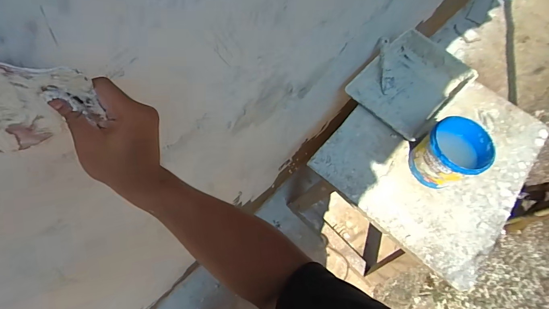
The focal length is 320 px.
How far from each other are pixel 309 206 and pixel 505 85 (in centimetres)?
152.9

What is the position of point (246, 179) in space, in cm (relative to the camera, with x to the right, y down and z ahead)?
(-8.8, 7.8, 98.5)

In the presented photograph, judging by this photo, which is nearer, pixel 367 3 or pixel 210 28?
pixel 210 28

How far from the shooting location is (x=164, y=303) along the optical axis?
1186 mm

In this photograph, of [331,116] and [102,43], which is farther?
[331,116]

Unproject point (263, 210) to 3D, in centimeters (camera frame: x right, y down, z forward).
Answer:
(-4.5, 23.8, 134.9)

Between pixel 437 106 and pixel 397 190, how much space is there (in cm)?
33.1

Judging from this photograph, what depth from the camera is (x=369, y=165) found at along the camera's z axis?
0.962 metres

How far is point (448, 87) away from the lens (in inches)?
43.74

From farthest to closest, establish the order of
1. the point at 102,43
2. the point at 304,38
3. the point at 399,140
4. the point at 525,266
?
the point at 525,266, the point at 399,140, the point at 304,38, the point at 102,43

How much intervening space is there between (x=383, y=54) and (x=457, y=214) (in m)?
0.560

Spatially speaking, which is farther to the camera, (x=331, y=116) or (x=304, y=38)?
(x=331, y=116)

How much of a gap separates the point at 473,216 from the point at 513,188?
181 mm

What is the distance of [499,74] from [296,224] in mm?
1638

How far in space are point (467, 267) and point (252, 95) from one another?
74.7cm

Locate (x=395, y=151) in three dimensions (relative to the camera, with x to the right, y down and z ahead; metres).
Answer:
(0.379, -0.009, 0.991)

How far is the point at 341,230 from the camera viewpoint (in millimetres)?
1425

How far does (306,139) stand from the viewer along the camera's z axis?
1.237 meters

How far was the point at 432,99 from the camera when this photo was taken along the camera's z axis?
110.0cm

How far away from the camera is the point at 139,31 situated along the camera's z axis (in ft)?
1.087

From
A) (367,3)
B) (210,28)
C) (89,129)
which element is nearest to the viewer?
(89,129)

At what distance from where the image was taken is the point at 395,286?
1362 millimetres

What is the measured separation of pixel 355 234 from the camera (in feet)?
4.643
